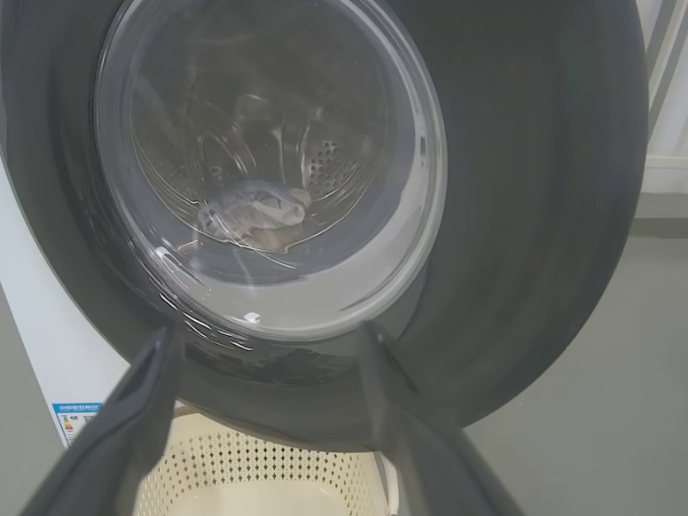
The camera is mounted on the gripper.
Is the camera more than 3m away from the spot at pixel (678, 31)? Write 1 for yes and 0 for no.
0
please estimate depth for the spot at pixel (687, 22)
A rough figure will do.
1.3m from the camera.
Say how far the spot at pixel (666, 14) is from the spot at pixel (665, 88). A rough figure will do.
I get 0.2m.
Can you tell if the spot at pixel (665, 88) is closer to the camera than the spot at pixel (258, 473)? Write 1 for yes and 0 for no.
0
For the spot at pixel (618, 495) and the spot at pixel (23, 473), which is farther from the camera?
The spot at pixel (618, 495), I'd say.
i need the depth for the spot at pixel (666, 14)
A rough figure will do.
About 1.3m.
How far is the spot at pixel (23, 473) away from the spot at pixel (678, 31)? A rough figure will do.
Best guess: 1.8m.
